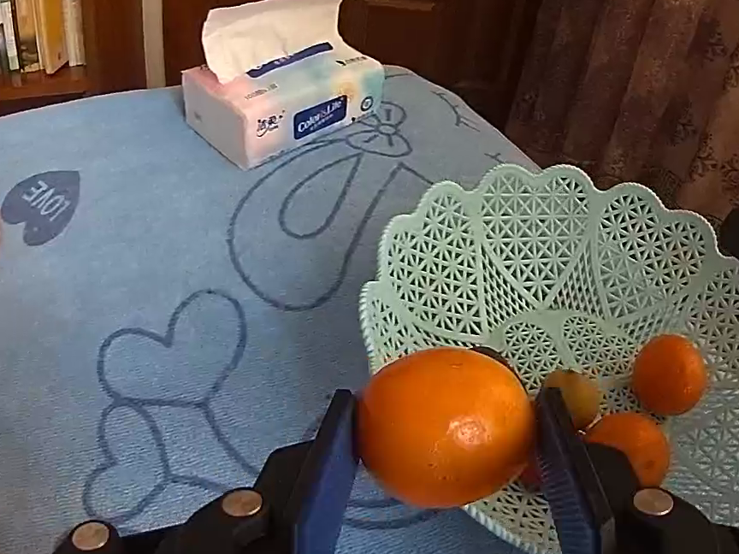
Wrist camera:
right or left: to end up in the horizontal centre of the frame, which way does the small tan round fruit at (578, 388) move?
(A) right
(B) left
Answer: (B)
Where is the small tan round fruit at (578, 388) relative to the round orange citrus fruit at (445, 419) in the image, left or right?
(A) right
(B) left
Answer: (A)
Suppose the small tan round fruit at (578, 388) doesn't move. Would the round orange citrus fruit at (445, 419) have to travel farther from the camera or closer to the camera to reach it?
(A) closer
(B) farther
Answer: (B)
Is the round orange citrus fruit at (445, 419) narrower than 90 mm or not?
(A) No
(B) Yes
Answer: (B)
